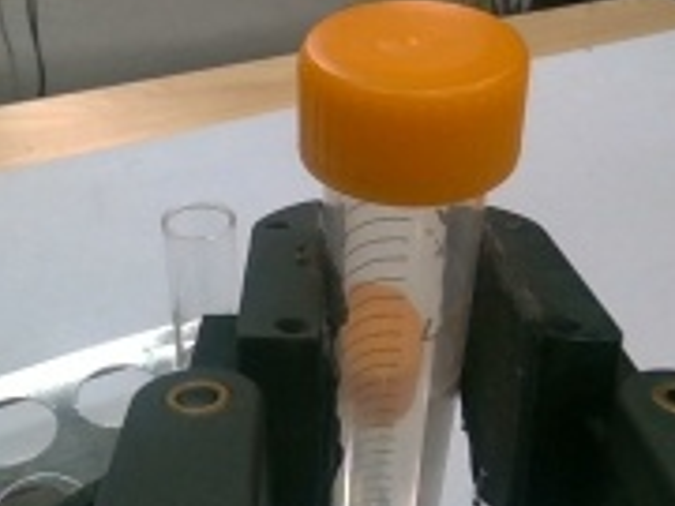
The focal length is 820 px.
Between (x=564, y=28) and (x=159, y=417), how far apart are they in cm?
61.8

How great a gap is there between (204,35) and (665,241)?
1.991 metres

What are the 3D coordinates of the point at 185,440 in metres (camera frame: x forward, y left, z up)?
(0.067, 0.013, -0.016)

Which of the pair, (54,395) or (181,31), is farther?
(181,31)

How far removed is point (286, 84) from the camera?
516 millimetres

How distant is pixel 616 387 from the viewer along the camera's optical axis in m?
0.078

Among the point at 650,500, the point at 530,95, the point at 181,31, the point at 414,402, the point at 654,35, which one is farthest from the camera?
the point at 181,31

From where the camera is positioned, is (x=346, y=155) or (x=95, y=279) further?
(x=95, y=279)

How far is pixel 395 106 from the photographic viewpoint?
0.073 m

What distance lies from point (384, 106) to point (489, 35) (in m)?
0.015

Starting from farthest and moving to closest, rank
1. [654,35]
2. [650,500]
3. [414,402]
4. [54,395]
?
1. [654,35]
2. [54,395]
3. [414,402]
4. [650,500]

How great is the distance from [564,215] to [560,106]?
115 millimetres

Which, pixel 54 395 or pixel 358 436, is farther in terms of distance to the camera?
pixel 54 395

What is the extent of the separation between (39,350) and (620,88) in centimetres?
38.0

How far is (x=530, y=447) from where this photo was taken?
81 millimetres

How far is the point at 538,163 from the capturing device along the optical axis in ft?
1.385

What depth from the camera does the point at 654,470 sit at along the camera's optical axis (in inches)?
2.62

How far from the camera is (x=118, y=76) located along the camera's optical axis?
1.976 meters

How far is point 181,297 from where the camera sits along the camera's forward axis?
0.171 meters

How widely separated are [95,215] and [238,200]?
6.4 centimetres

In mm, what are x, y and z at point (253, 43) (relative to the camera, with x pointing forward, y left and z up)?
(2204, 230, 568)

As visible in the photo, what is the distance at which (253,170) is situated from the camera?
39.4cm

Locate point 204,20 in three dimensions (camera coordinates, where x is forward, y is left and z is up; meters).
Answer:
(2.288, 0.377, 0.655)
